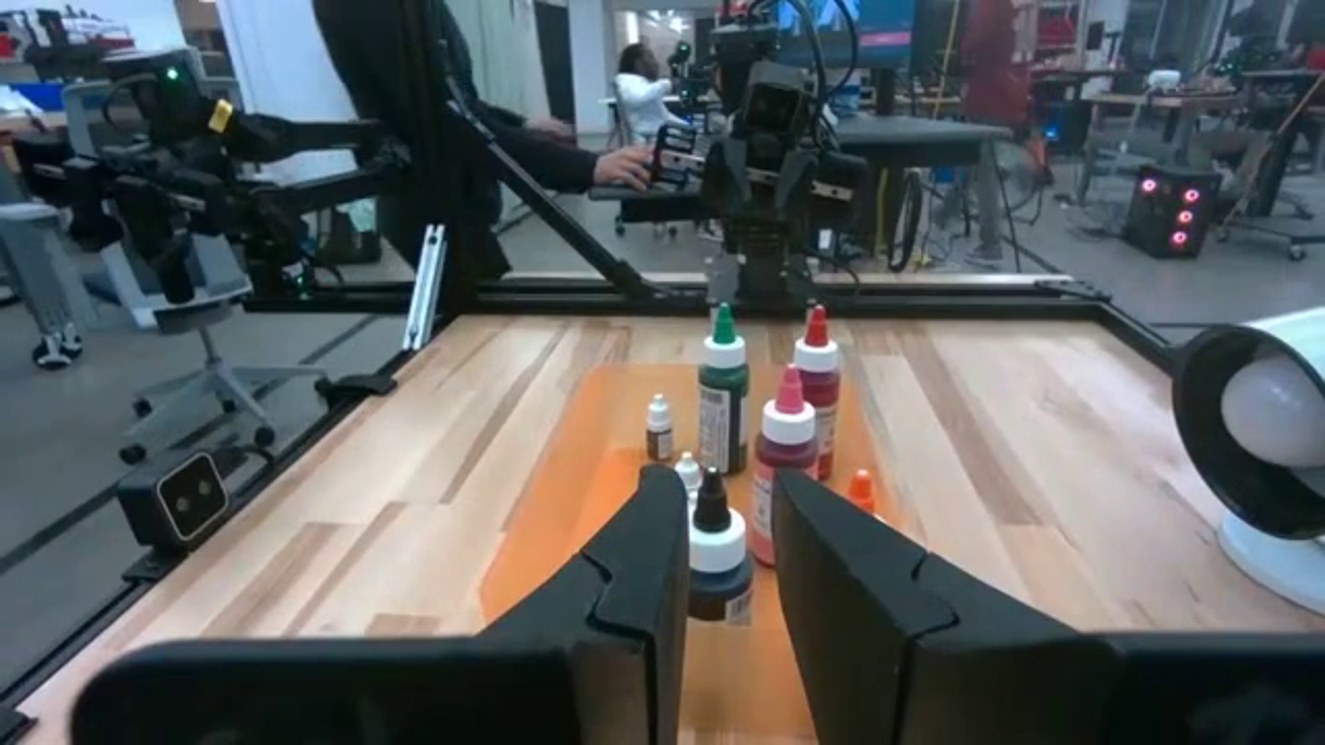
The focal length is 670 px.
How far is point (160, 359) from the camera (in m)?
2.980
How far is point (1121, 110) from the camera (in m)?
4.221
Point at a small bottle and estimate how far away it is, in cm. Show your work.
Location: (719, 557)
Edge pixels: (719, 619), (722, 484)
Apparent size = sqrt((722 - 719)**2 + (619 - 484)**2) = 135 px
Real size ~ 5.4 cm
Distance from the camera = focal length * real size / apparent size = 670 * 5.4 / 135 = 26.8 cm
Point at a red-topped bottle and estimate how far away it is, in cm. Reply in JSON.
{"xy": [816, 348], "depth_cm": 43.1}
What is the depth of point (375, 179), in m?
0.785
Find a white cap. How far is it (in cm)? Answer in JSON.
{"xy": [659, 410], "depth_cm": 48.3}
